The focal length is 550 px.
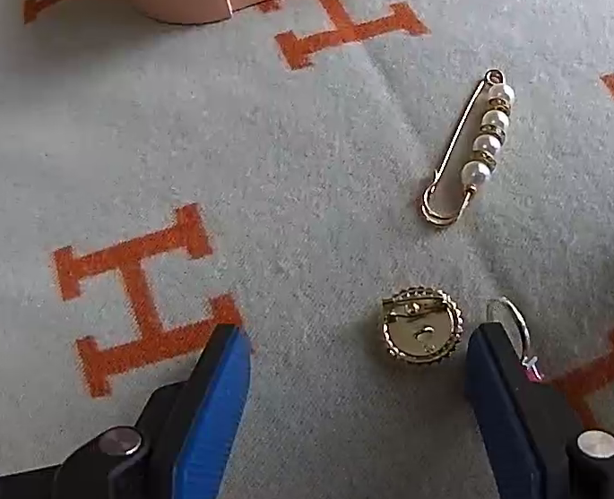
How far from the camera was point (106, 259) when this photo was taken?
14.5 cm

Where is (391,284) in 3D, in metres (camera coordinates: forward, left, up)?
(0.134, -0.021, -0.009)

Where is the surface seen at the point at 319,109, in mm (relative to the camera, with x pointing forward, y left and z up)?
(155, -3, 40)

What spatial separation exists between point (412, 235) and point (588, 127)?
6.4cm

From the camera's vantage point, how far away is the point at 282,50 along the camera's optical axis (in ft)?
0.539

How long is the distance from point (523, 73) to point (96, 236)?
13.5 cm

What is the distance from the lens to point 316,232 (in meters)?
0.142

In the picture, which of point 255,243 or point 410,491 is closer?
point 410,491

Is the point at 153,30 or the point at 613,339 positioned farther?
the point at 153,30

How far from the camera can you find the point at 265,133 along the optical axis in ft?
0.506

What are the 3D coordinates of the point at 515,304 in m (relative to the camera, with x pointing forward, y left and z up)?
(0.129, -0.051, -0.014)

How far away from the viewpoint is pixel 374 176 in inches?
5.73

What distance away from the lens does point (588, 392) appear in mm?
119

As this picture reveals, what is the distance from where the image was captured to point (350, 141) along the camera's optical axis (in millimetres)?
150

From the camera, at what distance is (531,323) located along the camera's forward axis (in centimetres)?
12.7

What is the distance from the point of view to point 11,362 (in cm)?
13.8

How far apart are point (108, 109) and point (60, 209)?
0.117ft

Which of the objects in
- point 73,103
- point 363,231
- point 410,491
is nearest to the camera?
point 410,491

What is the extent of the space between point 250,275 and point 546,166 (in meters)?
0.085

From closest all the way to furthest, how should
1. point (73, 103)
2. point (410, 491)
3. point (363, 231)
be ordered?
point (410, 491) → point (363, 231) → point (73, 103)

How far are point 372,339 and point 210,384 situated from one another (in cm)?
4.6

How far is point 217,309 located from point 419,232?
0.055m

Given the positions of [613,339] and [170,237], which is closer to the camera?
[613,339]
